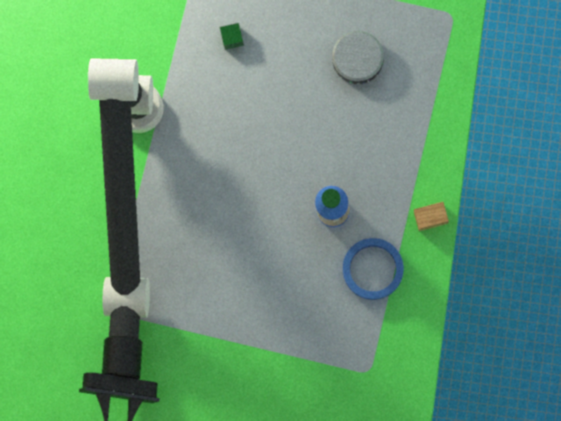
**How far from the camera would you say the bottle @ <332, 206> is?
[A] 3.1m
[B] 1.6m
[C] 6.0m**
[A]

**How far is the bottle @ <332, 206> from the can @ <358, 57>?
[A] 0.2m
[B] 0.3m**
[B]

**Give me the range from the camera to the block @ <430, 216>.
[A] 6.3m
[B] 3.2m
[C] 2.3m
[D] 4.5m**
[B]

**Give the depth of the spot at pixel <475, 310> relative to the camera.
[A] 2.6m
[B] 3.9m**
[B]

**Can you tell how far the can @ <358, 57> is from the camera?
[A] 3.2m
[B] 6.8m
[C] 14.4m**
[A]

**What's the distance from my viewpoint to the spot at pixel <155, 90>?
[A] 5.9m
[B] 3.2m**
[B]

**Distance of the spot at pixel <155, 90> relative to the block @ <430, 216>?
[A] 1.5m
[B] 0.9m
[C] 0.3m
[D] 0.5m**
[D]

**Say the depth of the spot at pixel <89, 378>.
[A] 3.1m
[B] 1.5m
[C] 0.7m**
[A]

